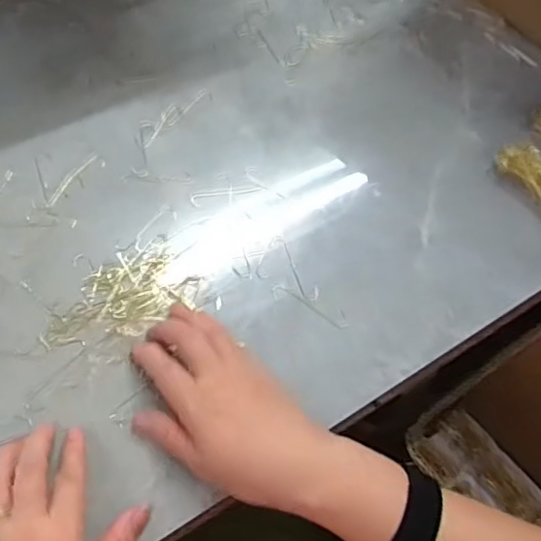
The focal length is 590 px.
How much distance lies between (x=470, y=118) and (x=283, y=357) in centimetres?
33.6

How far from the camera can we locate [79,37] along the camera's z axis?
60.3 centimetres

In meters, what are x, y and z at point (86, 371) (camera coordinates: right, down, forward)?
(-0.139, 0.075, 0.420)

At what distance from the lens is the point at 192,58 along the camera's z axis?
24.14 inches

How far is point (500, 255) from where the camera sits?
0.550 m

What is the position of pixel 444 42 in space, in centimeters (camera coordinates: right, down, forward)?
(18.4, -25.4, 69.2)

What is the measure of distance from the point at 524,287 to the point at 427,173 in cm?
13.7

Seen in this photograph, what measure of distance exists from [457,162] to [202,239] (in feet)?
0.873

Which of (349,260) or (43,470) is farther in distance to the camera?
(349,260)

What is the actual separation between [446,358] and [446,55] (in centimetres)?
36.1

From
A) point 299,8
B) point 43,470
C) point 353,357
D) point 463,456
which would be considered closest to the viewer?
point 43,470

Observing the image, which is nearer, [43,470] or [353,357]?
[43,470]

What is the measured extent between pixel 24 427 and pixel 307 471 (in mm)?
194

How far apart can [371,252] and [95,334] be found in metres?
0.244

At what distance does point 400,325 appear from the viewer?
1.615 feet

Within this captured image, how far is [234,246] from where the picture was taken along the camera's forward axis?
1.630ft

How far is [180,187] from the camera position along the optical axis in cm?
52.0

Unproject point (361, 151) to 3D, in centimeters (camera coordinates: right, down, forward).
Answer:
(8.0, -11.4, 58.3)

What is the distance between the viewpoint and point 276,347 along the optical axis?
0.466 meters

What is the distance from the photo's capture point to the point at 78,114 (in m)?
0.542

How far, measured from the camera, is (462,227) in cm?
56.2

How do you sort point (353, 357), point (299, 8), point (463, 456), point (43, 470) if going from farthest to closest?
point (463, 456), point (299, 8), point (353, 357), point (43, 470)
